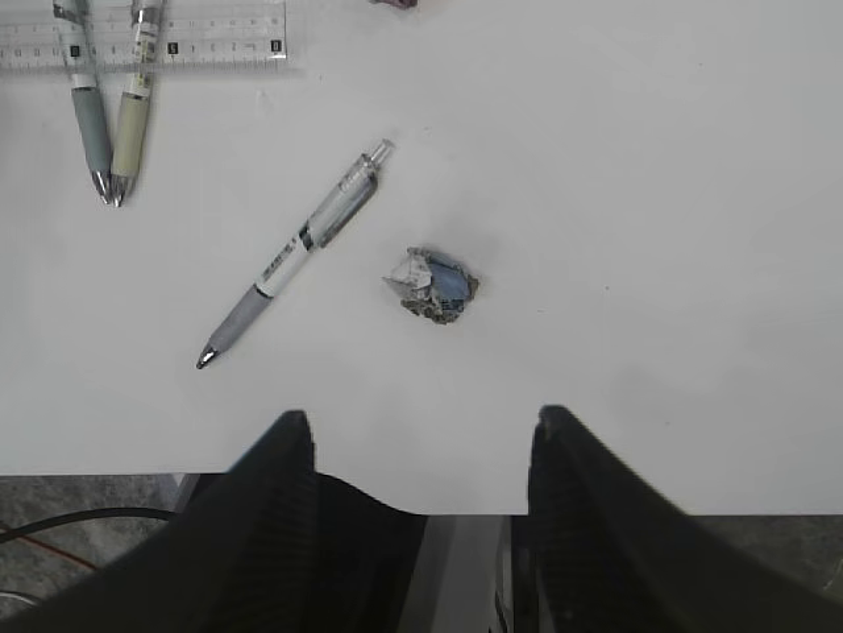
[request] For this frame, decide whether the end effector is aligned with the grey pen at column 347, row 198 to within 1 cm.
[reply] No.
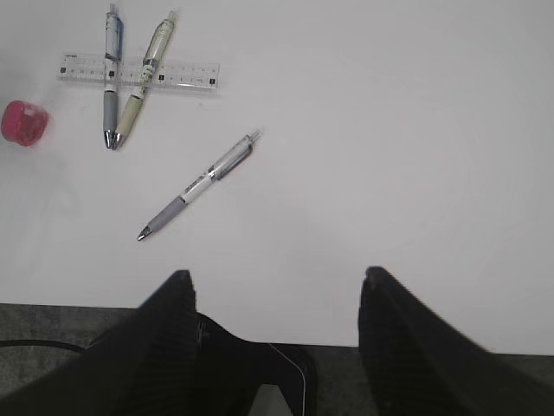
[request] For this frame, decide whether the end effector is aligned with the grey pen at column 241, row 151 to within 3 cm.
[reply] No.
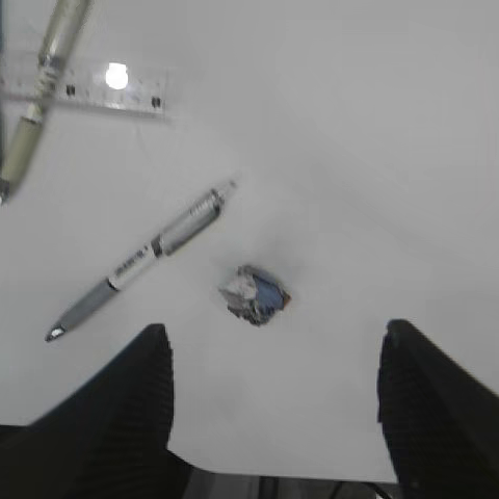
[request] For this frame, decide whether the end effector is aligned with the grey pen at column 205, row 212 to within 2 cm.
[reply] No.
